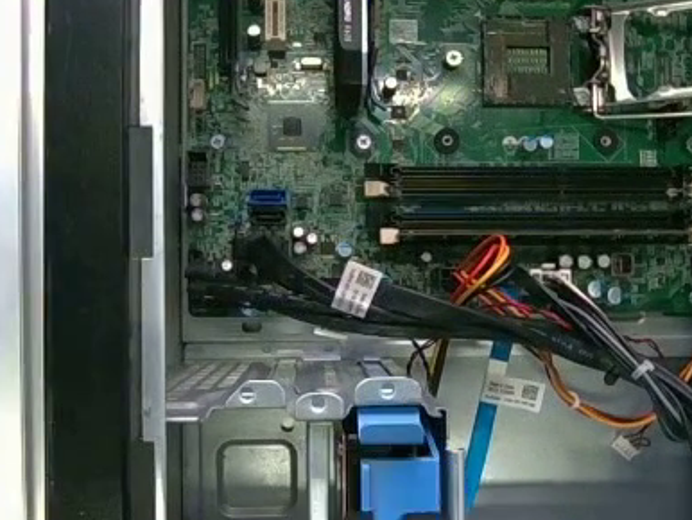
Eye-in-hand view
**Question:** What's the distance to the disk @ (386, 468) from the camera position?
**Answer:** 7.2 in

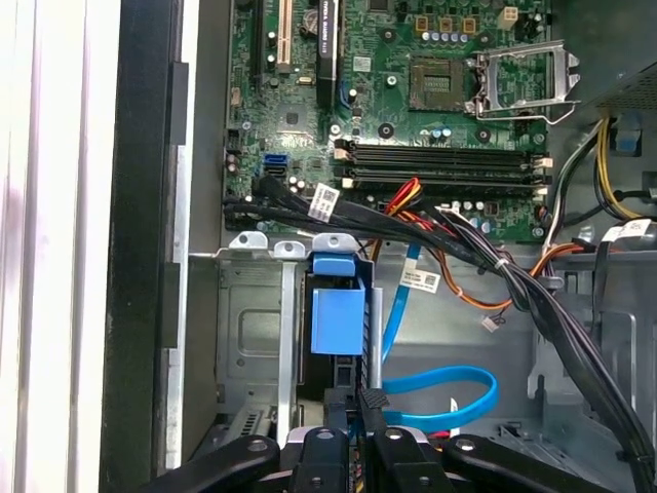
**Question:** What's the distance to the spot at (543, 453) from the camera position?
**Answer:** 11.2 in

